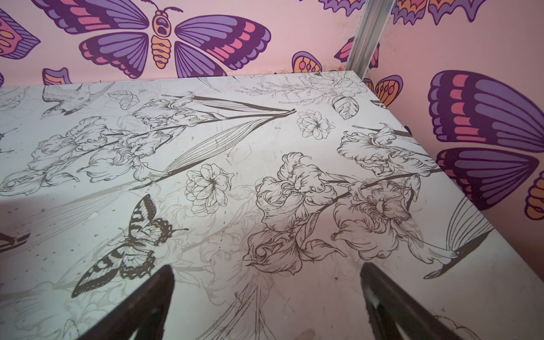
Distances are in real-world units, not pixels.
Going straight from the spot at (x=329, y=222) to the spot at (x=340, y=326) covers 80 millimeters.
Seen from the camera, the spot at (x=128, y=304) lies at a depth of 69 millimeters.
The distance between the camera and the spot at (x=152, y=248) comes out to 175 millimeters.
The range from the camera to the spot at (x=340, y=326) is 146 millimeters.
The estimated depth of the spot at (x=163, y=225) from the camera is 189 millimeters.
